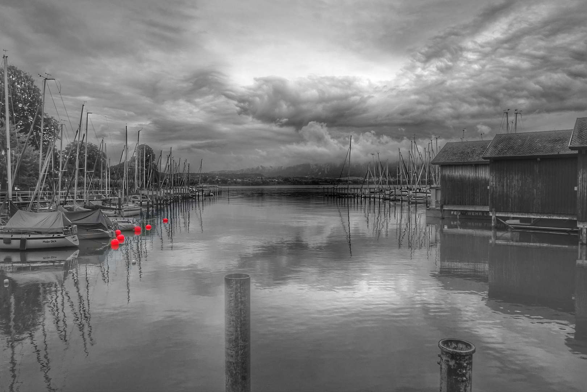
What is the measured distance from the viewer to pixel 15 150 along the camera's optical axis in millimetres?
52594

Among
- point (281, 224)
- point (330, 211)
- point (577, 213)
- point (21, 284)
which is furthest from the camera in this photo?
point (330, 211)

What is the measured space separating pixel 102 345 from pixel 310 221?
4014 centimetres

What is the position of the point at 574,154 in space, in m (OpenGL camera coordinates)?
(22.87, 3.35, -32.25)

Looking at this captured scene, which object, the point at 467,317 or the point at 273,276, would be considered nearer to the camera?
the point at 467,317

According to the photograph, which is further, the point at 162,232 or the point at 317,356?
the point at 162,232

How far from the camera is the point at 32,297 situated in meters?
16.5

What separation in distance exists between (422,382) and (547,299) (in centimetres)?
999

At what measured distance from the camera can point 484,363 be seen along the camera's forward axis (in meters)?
10.5

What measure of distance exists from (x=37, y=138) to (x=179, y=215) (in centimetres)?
3599

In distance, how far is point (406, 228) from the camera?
137ft

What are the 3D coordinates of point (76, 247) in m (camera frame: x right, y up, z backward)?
(-16.15, -3.84, -29.42)

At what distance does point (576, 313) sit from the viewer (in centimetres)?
1451

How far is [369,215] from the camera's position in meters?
60.0

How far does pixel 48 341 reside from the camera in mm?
11938

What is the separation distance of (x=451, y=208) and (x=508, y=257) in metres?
20.7

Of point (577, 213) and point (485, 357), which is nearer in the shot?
point (485, 357)

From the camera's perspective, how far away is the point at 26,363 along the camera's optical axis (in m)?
10.4

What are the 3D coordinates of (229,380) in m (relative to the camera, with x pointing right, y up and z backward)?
(-1.33, -3.80, -8.18)

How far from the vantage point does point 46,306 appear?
1540 centimetres

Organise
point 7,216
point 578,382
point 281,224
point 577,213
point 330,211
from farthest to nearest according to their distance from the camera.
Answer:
1. point 330,211
2. point 281,224
3. point 7,216
4. point 577,213
5. point 578,382

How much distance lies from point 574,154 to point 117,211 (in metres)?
49.7

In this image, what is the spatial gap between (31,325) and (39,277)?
26.7 ft
